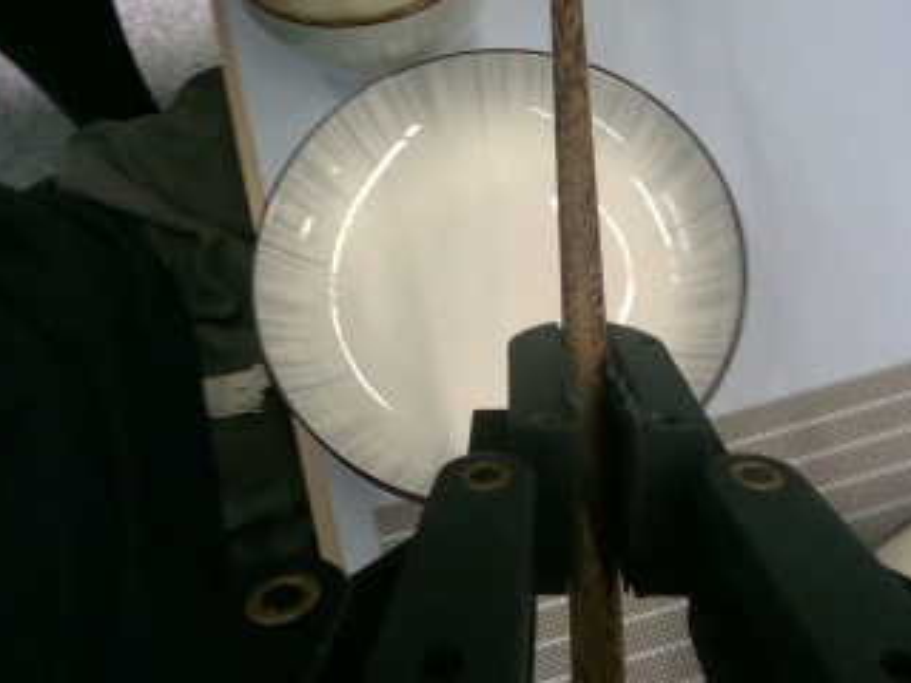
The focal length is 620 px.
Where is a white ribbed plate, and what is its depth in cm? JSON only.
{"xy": [408, 271], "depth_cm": 25.4}
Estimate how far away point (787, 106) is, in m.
0.288
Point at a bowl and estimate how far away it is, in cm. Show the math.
Position in the image: (360, 38)
Edges: (277, 38), (462, 38)
Apparent span = 462 - 277 = 185 px
Real span ≈ 7.4 cm
Depth = focal length * real span / apparent span = 620 * 7.4 / 185 = 24.8 cm
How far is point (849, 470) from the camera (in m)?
0.241
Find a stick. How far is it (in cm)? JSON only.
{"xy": [596, 593], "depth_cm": 8.4}
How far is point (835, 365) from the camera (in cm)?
25.3
